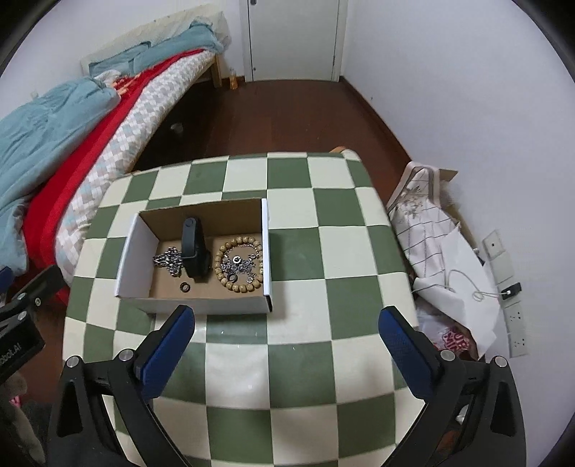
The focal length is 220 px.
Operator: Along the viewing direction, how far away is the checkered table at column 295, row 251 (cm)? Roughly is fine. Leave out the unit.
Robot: 30
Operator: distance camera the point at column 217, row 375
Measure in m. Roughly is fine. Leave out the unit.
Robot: 0.22
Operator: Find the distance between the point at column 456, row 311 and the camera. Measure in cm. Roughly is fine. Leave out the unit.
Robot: 44
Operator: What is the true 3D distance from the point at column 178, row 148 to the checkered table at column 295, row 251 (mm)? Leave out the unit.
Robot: 1218
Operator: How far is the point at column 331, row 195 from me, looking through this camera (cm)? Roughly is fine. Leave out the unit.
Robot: 35
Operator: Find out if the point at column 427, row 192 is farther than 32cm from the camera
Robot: yes
